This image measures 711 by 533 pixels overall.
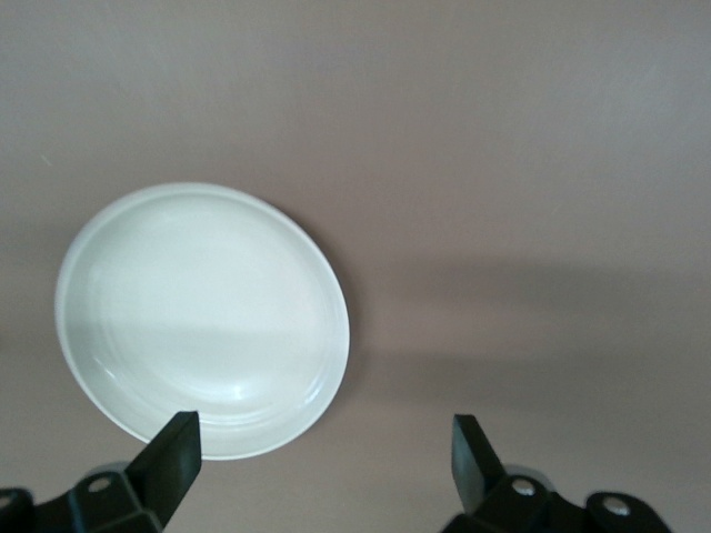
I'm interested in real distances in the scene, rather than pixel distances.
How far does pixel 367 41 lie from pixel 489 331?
0.699 feet

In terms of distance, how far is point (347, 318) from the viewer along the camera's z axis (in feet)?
0.94

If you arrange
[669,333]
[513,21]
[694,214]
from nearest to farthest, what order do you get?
1. [513,21]
2. [694,214]
3. [669,333]

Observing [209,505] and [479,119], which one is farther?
[209,505]

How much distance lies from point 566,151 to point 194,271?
265mm

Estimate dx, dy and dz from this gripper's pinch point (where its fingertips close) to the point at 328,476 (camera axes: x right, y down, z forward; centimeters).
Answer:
(-1.3, 10.9, 18.2)

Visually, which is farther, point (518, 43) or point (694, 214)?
point (694, 214)

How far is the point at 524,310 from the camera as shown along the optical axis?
0.31m

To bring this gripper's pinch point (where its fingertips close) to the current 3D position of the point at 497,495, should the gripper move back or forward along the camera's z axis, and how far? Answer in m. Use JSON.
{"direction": "back", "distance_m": 0.061}

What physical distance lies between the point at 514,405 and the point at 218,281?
0.24m

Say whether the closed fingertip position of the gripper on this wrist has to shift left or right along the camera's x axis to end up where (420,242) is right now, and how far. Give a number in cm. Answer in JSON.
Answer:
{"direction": "right", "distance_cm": 5.4}

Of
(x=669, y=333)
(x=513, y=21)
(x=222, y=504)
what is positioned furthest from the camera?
(x=222, y=504)

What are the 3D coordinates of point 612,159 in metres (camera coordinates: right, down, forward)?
(0.168, -0.072, 0.282)

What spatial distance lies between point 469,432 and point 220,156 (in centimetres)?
23.6

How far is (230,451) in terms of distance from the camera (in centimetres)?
32.5

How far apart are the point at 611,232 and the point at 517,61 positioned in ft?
0.43

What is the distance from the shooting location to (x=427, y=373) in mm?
322

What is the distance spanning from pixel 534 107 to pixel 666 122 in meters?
0.09

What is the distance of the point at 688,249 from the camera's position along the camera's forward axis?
0.968 ft

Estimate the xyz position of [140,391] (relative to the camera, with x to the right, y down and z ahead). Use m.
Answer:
(-0.165, 0.094, 0.324)

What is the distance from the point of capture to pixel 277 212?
270 millimetres

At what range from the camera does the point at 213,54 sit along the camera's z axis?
0.890ft

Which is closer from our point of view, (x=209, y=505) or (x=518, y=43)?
(x=518, y=43)

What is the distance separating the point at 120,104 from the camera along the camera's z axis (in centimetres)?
28.0

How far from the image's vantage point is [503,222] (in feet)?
0.96

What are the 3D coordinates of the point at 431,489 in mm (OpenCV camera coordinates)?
(59, 179, 347)

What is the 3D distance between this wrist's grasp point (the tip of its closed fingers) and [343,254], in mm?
153
